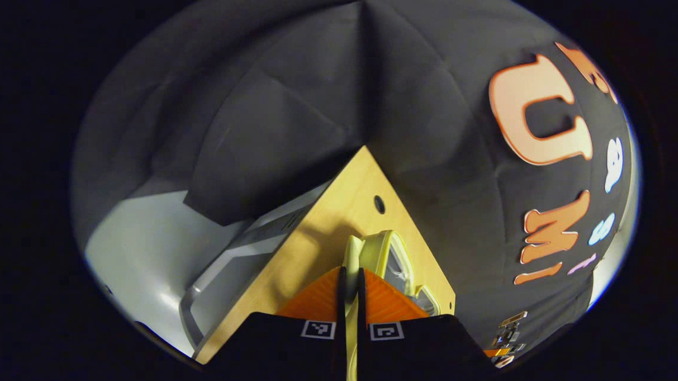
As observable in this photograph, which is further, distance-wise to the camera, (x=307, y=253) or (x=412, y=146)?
(x=412, y=146)

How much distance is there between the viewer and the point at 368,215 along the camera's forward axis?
0.448 m

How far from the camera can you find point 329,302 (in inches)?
3.76

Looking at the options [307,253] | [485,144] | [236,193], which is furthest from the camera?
[236,193]

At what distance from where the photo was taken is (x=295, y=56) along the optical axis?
34.8 cm

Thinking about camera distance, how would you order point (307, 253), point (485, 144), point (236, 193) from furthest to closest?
point (236, 193), point (485, 144), point (307, 253)

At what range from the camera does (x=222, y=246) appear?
0.799 meters

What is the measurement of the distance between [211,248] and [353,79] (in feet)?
3.274

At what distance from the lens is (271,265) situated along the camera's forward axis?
0.209 m

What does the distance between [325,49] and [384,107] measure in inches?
9.53

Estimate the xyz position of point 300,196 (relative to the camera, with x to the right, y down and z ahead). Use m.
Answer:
(-0.165, 0.028, 0.802)

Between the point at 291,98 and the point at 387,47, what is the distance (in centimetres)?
30.0

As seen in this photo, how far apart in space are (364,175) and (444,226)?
1.276 ft

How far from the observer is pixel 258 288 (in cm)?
18.1

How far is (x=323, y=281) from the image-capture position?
12.5 cm

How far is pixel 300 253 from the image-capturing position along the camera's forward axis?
0.838ft

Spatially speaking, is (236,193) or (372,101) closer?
(372,101)

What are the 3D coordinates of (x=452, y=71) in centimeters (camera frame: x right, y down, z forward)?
(25.1, -30.9, 29.1)

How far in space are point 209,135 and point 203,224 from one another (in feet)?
1.848

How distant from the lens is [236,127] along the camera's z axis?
49.2 centimetres

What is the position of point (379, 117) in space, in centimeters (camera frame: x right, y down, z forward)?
(11.1, -23.4, 49.3)

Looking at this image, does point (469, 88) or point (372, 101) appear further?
point (372, 101)

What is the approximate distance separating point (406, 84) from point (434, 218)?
1.669ft
